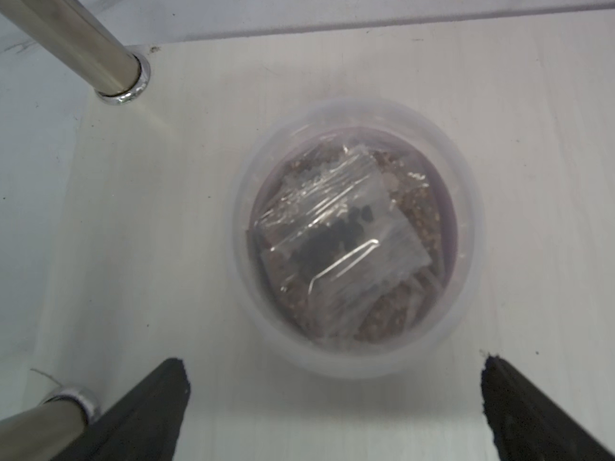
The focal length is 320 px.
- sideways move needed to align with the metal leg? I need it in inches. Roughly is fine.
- Just about 5 in left.
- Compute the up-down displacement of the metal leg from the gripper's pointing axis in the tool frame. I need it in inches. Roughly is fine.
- 4 in up.
